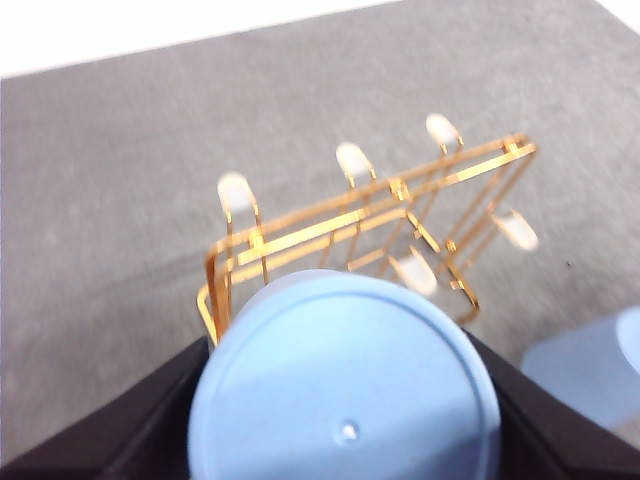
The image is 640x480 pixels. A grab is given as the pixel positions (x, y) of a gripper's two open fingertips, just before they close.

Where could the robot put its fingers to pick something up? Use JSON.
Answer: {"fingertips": [[269, 215], [304, 258]]}

